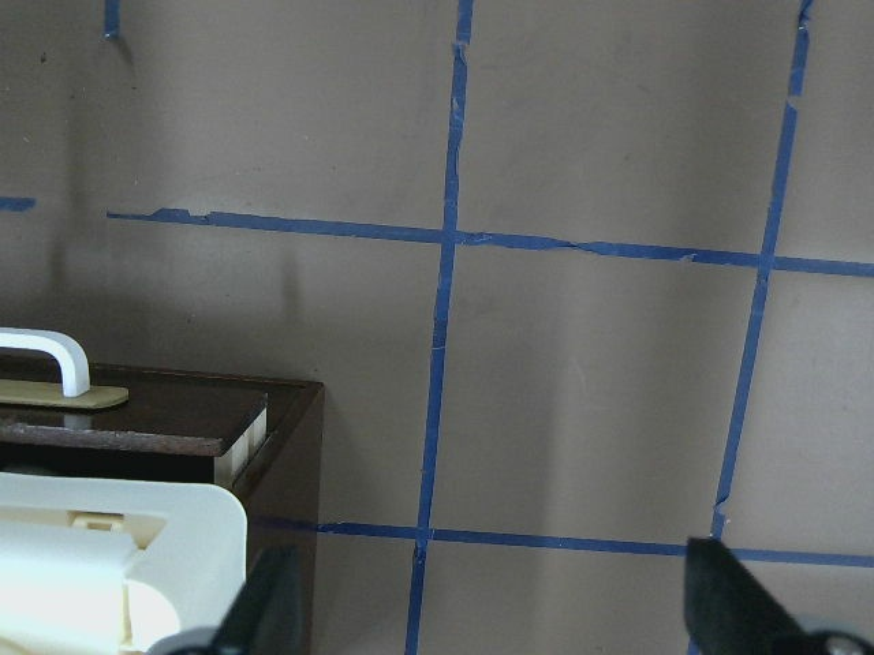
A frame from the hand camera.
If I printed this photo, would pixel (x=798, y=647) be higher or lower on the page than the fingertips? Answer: lower
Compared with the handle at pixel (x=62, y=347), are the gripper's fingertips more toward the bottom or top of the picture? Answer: bottom
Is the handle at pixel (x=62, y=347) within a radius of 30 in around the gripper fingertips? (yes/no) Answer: yes
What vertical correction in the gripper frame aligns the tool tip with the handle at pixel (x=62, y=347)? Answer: up: 1.0 in
